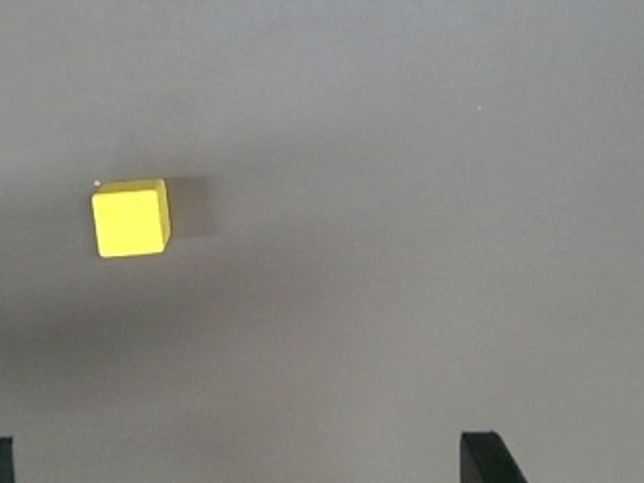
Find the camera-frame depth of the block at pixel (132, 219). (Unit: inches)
About 21.8in.
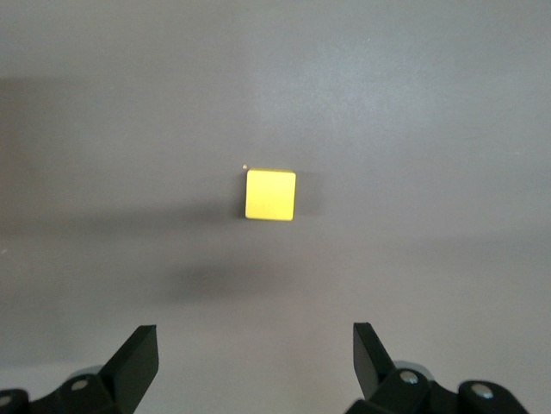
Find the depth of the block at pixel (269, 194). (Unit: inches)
About 12.8in.
